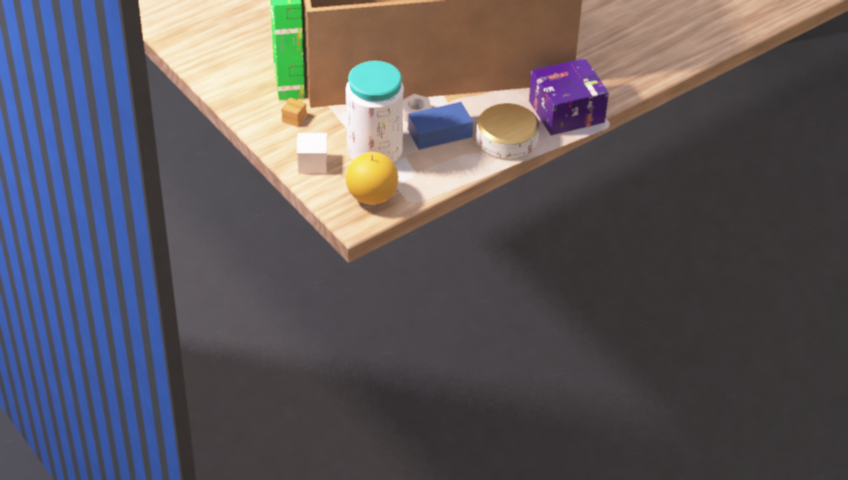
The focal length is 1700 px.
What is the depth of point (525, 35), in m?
2.37
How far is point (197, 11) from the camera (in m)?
2.55
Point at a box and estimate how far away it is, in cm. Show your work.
Location: (568, 96)
Edges: (532, 105), (605, 87)
Apparent size = sqrt((605 - 532)^2 + (105 - 87)^2) = 75 px
True size ≈ 10.7 cm
Distance = focal length * true size / apparent size = 1700 * 10.7 / 75 = 242.5 cm
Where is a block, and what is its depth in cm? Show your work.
Location: (440, 125)
Edges: (409, 132), (471, 118)
Apparent size = sqrt((471 - 409)^2 + (132 - 118)^2) = 64 px
True size ≈ 8.8 cm
Distance = focal length * true size / apparent size = 1700 * 8.8 / 64 = 233.8 cm
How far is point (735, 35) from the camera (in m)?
2.54
